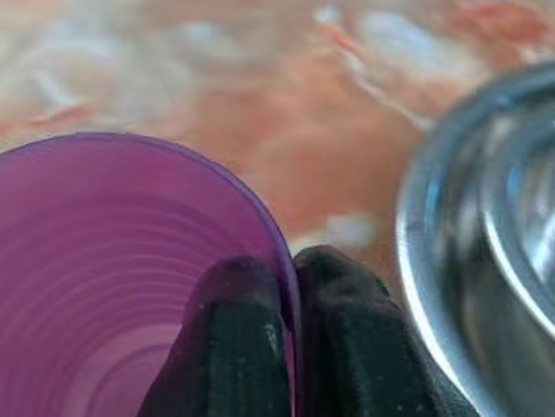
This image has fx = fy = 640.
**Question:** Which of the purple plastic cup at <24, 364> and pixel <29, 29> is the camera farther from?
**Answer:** pixel <29, 29>

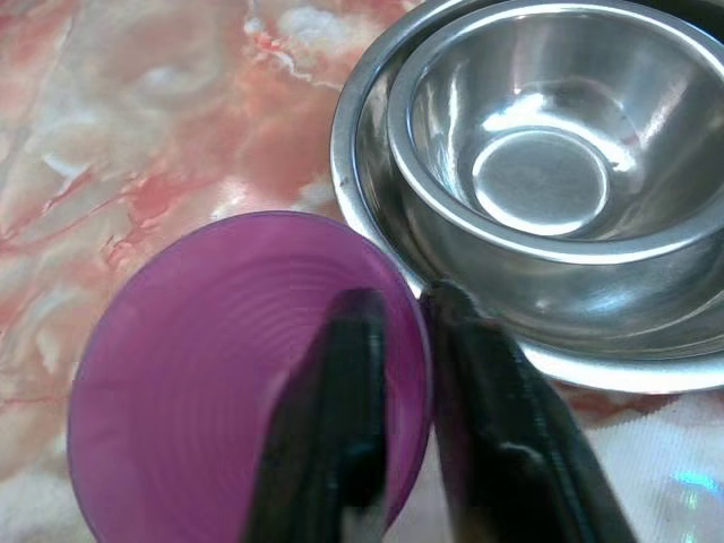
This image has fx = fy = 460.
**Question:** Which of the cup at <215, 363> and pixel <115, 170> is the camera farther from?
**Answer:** pixel <115, 170>

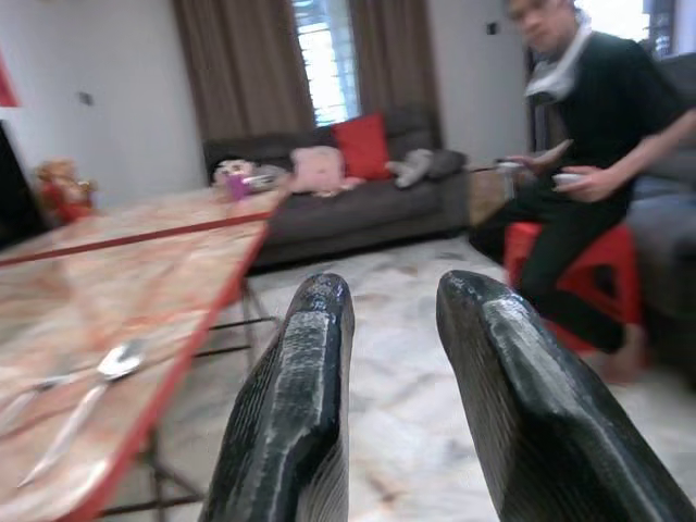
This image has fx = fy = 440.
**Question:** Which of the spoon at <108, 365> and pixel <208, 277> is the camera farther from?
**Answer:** pixel <208, 277>

